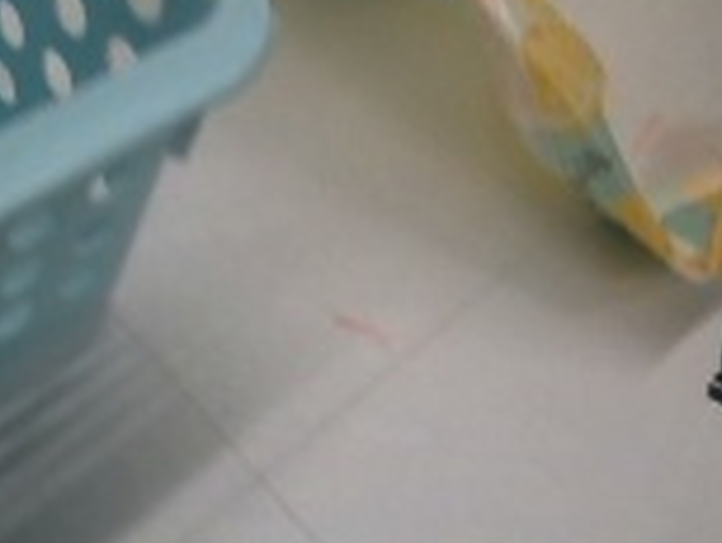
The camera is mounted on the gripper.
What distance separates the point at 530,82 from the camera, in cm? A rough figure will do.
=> The point at 530,82 is at a depth of 24 cm.
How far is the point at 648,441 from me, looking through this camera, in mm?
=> From the viewpoint of this photo, the point at 648,441 is 229 mm away.
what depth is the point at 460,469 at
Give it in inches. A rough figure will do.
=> The point at 460,469 has a depth from the camera of 8 in.
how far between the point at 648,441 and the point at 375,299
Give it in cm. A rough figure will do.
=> The point at 648,441 and the point at 375,299 are 6 cm apart.
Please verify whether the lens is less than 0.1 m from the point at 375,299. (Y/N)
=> N
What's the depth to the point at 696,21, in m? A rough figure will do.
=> From where the picture was taken, the point at 696,21 is about 0.31 m away.
